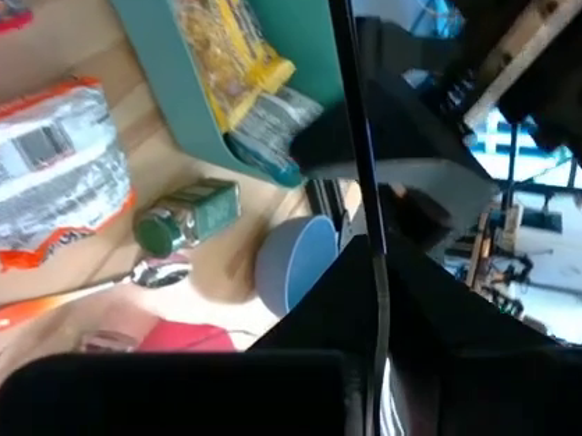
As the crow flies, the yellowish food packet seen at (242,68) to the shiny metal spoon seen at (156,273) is 21cm.
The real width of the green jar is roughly 5cm.
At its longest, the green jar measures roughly 11cm.
